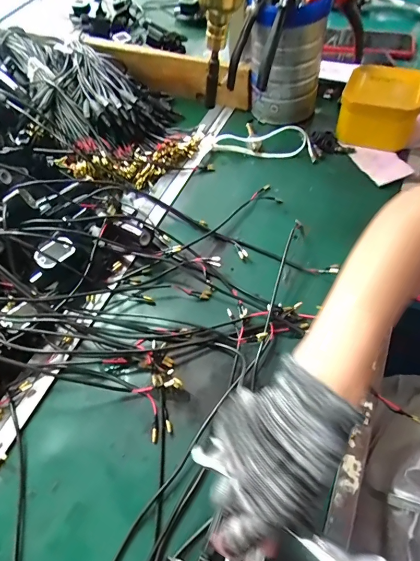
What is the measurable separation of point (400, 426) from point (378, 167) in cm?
32.5

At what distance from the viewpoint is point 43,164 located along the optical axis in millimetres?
455

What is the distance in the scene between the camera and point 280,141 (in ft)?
1.78

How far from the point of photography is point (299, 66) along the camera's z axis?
1.581ft

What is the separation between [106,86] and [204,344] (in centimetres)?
42.1

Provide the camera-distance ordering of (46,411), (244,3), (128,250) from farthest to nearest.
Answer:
(244,3)
(128,250)
(46,411)

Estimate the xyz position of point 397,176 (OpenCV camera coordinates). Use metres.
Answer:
(0.246, -0.137, 0.480)

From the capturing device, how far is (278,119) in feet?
1.83

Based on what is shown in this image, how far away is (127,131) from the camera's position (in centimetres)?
52.2

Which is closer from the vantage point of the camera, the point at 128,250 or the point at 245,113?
the point at 128,250

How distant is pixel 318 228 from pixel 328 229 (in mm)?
13

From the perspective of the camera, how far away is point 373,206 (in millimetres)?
448

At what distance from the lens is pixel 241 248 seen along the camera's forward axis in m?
0.43

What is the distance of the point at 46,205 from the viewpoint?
44.3 centimetres

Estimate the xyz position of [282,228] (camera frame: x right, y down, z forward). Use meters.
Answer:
(0.095, -0.069, 0.477)

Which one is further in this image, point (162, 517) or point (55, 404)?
point (55, 404)

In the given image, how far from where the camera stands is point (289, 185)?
49.2 cm

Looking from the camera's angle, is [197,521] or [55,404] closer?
[197,521]

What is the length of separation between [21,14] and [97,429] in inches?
42.76

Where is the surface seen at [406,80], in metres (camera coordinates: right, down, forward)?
(0.271, -0.276, 0.505)

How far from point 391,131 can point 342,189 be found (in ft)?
0.41

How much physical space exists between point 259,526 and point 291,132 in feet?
1.56

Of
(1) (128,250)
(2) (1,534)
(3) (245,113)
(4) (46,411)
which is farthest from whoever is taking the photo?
(3) (245,113)
